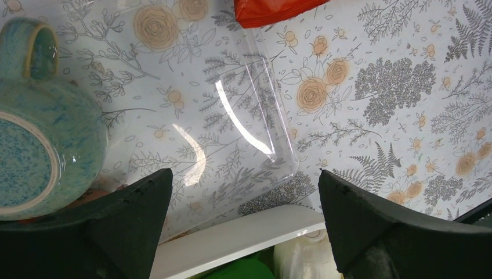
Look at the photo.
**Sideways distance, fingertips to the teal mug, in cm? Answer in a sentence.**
Compared with the fingertips, the teal mug sits off to the side by 12.4 centimeters to the left.

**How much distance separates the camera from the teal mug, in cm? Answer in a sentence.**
The distance between the lens and the teal mug is 16.0 centimeters.

